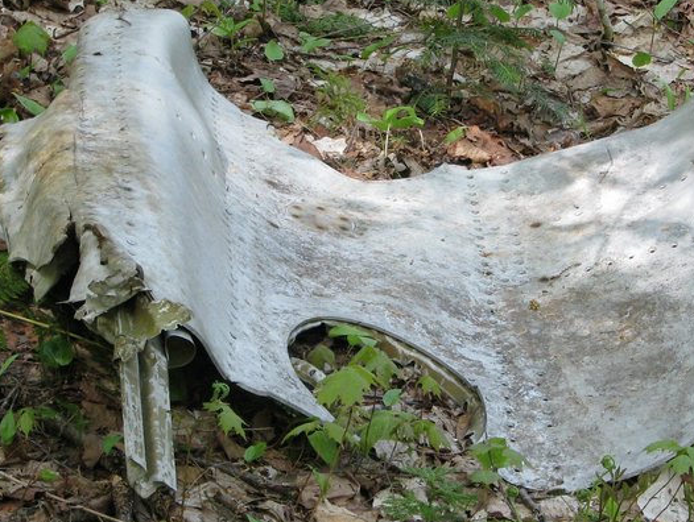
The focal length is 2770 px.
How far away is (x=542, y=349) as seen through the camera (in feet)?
26.7

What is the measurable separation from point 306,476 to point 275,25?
4.58 meters

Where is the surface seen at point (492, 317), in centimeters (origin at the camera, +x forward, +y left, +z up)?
(839, -44, -17)

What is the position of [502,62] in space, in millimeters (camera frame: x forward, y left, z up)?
(10865, -610, 781)

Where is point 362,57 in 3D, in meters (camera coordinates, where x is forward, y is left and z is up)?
(11.28, -0.06, 0.83)

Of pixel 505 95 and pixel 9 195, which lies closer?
pixel 9 195

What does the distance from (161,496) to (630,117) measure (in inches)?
185

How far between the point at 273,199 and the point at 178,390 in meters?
1.73

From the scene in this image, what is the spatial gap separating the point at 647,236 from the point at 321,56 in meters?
3.02

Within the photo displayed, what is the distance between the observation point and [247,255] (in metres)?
8.18

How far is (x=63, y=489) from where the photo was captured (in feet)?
22.2

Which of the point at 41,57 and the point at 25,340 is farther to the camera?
the point at 41,57

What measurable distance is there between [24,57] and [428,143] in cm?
157

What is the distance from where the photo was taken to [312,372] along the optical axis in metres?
7.80

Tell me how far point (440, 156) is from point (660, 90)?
4.36 ft

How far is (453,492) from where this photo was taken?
23.4 ft

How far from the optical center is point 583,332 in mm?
8180

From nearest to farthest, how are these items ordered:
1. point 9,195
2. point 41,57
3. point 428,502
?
1. point 428,502
2. point 9,195
3. point 41,57

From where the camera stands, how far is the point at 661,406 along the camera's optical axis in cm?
750

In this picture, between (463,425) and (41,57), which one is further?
(41,57)

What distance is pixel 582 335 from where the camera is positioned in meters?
8.16

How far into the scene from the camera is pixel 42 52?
10.2 metres

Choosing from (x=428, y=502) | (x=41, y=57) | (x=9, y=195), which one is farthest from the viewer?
(x=41, y=57)
